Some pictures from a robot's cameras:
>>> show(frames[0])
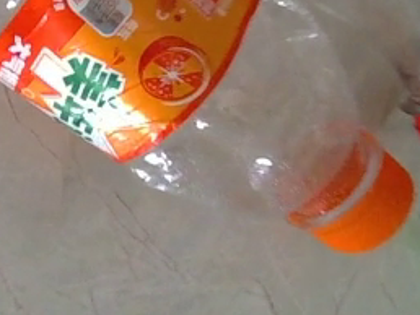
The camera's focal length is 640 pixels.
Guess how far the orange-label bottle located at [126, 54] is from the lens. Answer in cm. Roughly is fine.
13 cm
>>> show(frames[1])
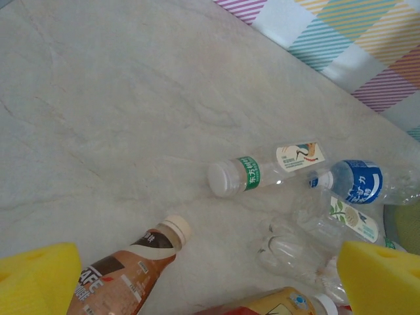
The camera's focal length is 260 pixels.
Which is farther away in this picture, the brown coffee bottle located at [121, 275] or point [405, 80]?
Point [405, 80]
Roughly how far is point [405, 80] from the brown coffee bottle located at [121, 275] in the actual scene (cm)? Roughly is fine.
60 cm
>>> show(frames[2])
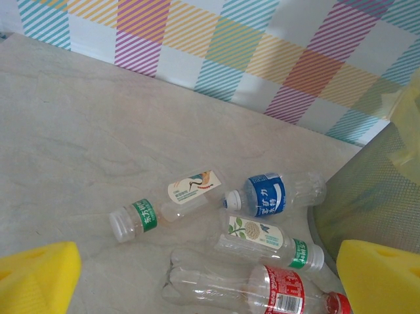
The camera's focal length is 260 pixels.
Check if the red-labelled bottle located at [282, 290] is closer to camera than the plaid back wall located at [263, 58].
Yes
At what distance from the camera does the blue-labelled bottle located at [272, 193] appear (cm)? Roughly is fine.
38 cm
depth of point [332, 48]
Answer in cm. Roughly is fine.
48 cm
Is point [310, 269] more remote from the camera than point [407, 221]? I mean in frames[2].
Yes
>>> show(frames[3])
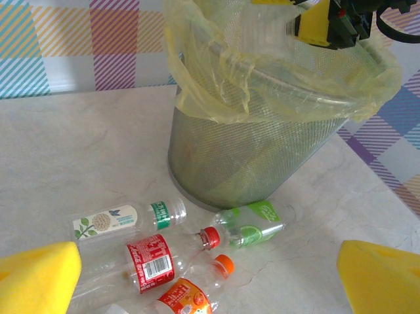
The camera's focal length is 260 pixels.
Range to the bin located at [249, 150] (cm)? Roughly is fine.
31 cm
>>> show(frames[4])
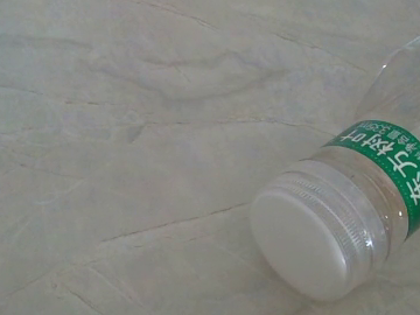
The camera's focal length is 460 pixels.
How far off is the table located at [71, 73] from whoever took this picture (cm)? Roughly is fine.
22 cm
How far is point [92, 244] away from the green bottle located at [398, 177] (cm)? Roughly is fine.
10 cm
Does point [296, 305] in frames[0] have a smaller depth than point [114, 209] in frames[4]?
No
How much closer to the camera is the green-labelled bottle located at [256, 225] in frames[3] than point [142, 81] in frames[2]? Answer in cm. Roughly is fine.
15 cm
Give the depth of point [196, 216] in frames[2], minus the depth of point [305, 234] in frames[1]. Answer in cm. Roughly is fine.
5 cm
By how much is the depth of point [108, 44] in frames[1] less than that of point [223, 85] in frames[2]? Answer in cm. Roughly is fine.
22 cm
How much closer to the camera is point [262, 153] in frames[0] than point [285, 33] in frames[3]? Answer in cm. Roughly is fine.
26 cm
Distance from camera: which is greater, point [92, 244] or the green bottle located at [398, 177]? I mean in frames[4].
Point [92, 244]
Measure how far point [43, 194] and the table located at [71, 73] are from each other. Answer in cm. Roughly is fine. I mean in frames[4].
7 cm
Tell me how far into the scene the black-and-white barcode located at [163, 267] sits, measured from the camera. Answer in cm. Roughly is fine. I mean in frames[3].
31 cm
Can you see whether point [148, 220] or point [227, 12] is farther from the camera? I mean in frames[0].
Point [148, 220]
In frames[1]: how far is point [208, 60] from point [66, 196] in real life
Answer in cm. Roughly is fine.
28 cm
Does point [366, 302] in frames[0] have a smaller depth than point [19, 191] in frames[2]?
Yes
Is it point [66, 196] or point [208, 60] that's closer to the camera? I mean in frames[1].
Point [66, 196]
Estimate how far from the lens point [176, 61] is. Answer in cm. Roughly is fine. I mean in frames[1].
38 cm
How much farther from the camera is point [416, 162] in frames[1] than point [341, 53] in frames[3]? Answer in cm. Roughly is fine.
16 cm
